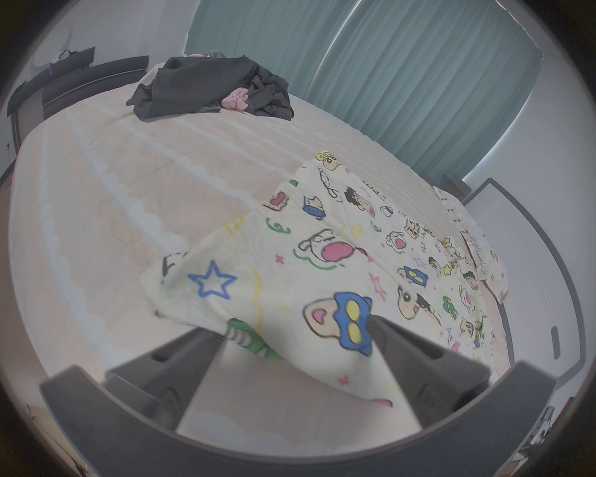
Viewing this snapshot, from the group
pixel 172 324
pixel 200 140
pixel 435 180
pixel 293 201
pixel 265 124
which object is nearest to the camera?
pixel 172 324

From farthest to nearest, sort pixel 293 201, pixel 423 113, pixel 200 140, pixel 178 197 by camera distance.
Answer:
pixel 423 113 > pixel 200 140 > pixel 293 201 > pixel 178 197

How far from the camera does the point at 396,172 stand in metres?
0.588

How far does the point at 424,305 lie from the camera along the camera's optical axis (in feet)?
0.472

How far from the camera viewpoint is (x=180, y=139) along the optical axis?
0.172m

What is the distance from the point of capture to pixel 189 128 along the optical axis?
195 mm

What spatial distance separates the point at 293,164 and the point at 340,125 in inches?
28.82

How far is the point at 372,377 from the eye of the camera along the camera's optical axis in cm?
7.9

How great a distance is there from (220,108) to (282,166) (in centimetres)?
25.9

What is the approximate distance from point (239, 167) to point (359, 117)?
1451mm

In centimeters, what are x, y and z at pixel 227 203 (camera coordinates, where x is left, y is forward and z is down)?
(6.4, 14.0, -3.2)

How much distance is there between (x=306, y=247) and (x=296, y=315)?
2.17 inches

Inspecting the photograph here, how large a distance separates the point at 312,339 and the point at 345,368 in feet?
0.102

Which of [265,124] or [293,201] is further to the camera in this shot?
[265,124]

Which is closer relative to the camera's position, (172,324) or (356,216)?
(172,324)

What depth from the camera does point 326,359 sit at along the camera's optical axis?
0.264 feet

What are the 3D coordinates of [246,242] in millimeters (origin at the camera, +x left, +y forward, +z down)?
(35, 112, 2)

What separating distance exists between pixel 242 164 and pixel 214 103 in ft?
0.774

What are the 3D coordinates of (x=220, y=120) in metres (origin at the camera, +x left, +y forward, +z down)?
(0.146, 0.249, -0.228)

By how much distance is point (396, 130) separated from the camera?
42.37 inches

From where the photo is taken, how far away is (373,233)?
0.205 m

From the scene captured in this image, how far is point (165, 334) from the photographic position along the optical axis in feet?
0.208

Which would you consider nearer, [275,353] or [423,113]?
[275,353]
